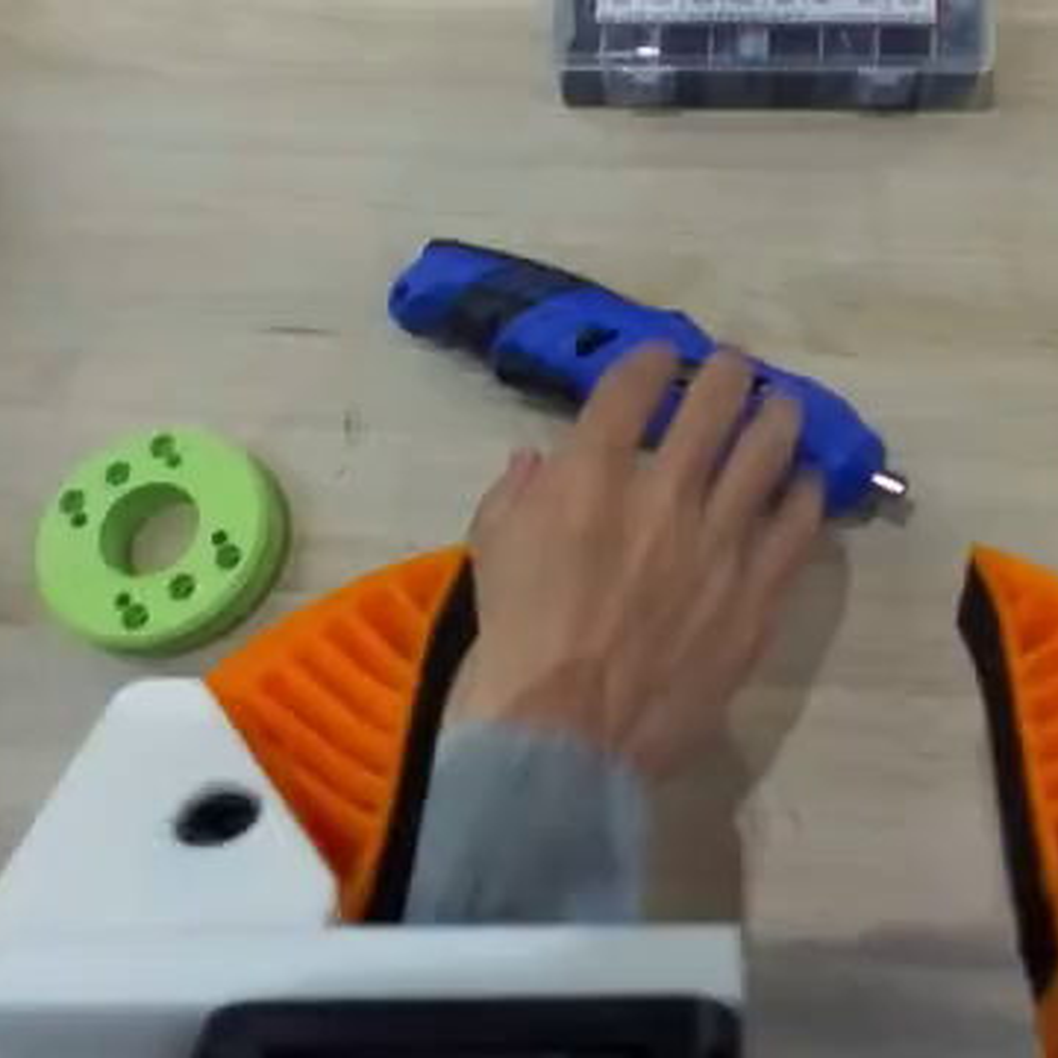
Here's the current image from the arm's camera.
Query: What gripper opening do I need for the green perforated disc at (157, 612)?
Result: ~8.9 cm
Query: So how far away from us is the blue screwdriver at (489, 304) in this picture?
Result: ~39.3 cm
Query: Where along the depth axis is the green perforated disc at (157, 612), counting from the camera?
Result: ~39.1 cm
